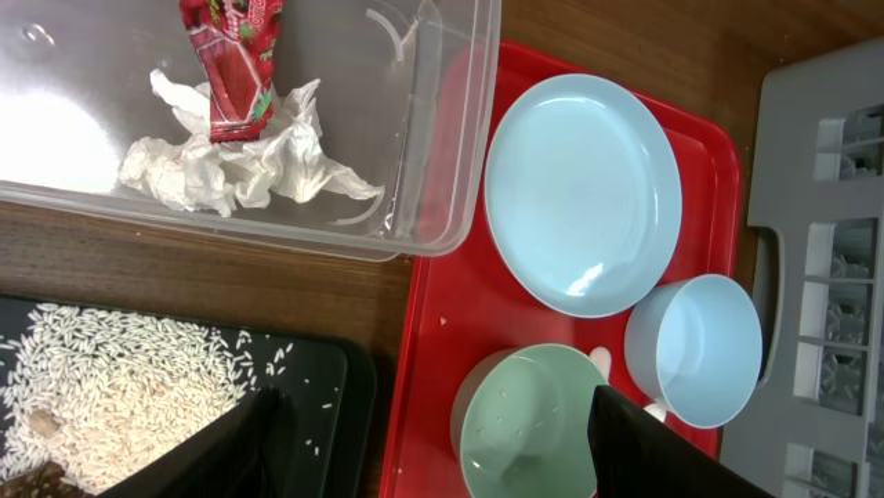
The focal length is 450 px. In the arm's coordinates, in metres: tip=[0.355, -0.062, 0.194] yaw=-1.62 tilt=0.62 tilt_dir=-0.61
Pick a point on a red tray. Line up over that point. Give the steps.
Red tray: at (474, 317)
Spot straight below the gripper: (326, 320)
Error right in the picture ≈ 0.103 m
Error up in the picture ≈ 0.000 m
Picture right, in the arm's axes = (cos(yaw), sin(yaw)) = (cos(-1.62), sin(-1.62)) = (-0.049, -0.999)
Picture up, in the arm's axes = (-sin(yaw), cos(yaw)) = (0.999, -0.049)
Move = error right × picture right + error up × picture up = 0.103 × (-0.049, -0.999) + 0.000 × (0.999, -0.049) = (-0.005, -0.103) m
Target = tip + move = (0.355, -0.062) + (-0.005, -0.103) = (0.350, -0.165) m
Distance to move = √((-0.005)² + (-0.103)²) = 0.103 m
Lined up already (within 0.02 m)? 0.103 ≥ 0.02, so no
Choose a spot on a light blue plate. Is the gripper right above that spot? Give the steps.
Light blue plate: at (582, 172)
Spot straight below the gripper: (326, 320)
Error right in the picture ≈ 0.196 m
Error up in the picture ≈ 0.114 m
Picture right, in the arm's axes = (cos(yaw), sin(yaw)) = (cos(-1.62), sin(-1.62)) = (-0.049, -0.999)
Picture up, in the arm's axes = (-sin(yaw), cos(yaw)) = (0.999, -0.049)
Move = error right × picture right + error up × picture up = 0.196 × (-0.049, -0.999) + 0.114 × (0.999, -0.049) = (0.104, -0.201) m
Target = tip + move = (0.355, -0.062) + (0.104, -0.201) = (0.459, -0.263) m
Distance to move = √(0.104² + (-0.201)²) = 0.226 m
Lined up (within 0.02 m)? 0.226 ≥ 0.02, so no
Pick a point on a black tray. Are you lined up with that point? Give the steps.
Black tray: at (329, 361)
Spot straight below the gripper: (326, 320)
Error right in the picture ≈ 0.001 m
Error up in the picture ≈ -0.025 m
Picture right, in the arm's axes = (cos(yaw), sin(yaw)) = (cos(-1.62), sin(-1.62)) = (-0.049, -0.999)
Picture up, in the arm's axes = (-sin(yaw), cos(yaw)) = (0.999, -0.049)
Move = error right × picture right + error up × picture up = 0.001 × (-0.049, -0.999) + (-0.025) × (0.999, -0.049) = (-0.025, 0.000) m
Target = tip + move = (0.355, -0.062) + (-0.025, 0.000) = (0.330, -0.062) m
Distance to move = √((-0.025)² + 0.000²) = 0.025 m
Lined up (within 0.02 m)? 0.025 ≥ 0.02, so no
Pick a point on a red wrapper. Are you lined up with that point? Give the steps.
Red wrapper: at (231, 26)
Spot straight below the gripper: (326, 320)
Error right in the picture ≈ -0.059 m
Error up in the picture ≈ 0.162 m
Picture right, in the arm's axes = (cos(yaw), sin(yaw)) = (cos(-1.62), sin(-1.62)) = (-0.049, -0.999)
Picture up, in the arm's axes = (-sin(yaw), cos(yaw)) = (0.999, -0.049)
Move = error right × picture right + error up × picture up = -0.059 × (-0.049, -0.999) + 0.162 × (0.999, -0.049) = (0.165, 0.051) m
Target = tip + move = (0.355, -0.062) + (0.165, 0.051) = (0.520, -0.011) m
Distance to move = √(0.165² + 0.051²) = 0.173 m
Lined up (within 0.02 m)? 0.173 ≥ 0.02, so no
